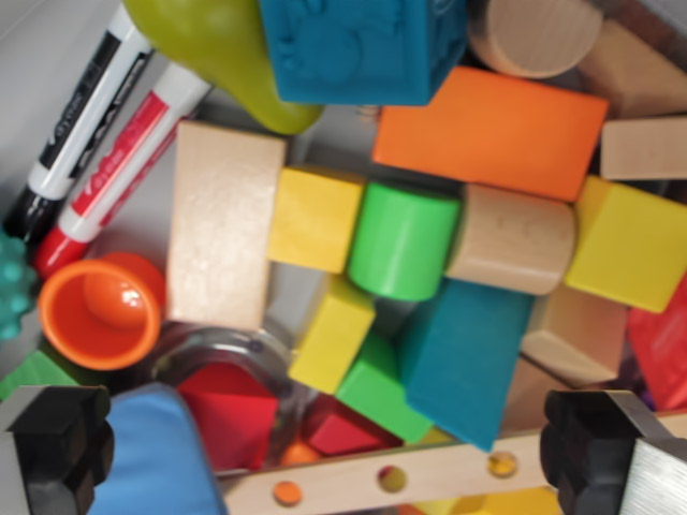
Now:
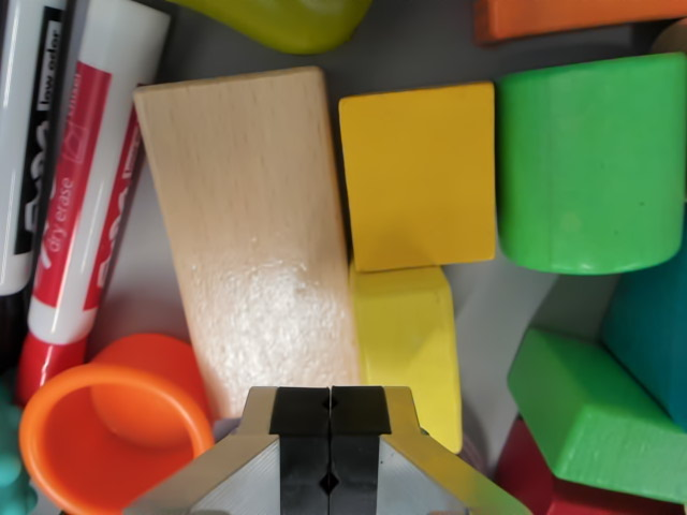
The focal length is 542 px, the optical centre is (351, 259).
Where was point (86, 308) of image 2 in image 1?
[100, 224]
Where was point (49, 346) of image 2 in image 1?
[68, 239]
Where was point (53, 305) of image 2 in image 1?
[80, 215]
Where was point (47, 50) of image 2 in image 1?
[132, 74]
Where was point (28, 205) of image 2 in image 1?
[86, 152]
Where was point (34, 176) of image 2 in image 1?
[96, 137]
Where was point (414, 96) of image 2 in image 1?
[327, 180]
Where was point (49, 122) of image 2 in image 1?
[116, 111]
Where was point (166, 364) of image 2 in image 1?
[141, 273]
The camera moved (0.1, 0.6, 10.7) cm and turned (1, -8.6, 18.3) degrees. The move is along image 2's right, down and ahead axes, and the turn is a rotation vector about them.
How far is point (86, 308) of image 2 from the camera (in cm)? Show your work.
Same point in image 1: (100, 224)
Lens distortion: small
Corrected for the turn = (100, 224) rotated by (-1, 8.6, -18.3) degrees = (195, 299)
Shift in x = 195 - 86 = 109 px
Pixels from centre = 195 - 351 = -156 px
Depth = (focal length * move right - pixels from centre * move ahead) / shift = (542 * 0.1 - (-156) * 10.7) / 109 = (54.2 - (-1669.2)) / 109 = 1723.4 / 109 = 15.8 cm
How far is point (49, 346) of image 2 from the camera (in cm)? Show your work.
Same point in image 1: (68, 239)
Lens distortion: small
Corrected for the turn = (68, 239) rotated by (-1, 8.6, -18.3) degrees = (172, 321)
Shift in x = 172 - 49 = 123 px
Pixels from centre = 172 - 351 = -179 px
Depth = (focal length * move right - pixels from centre * move ahead) / shift = (542 * 0.1 - (-179) * 10.7) / 123 = (54.2 - (-1915.3)) / 123 = 1969.5 / 123 = 16.0 cm
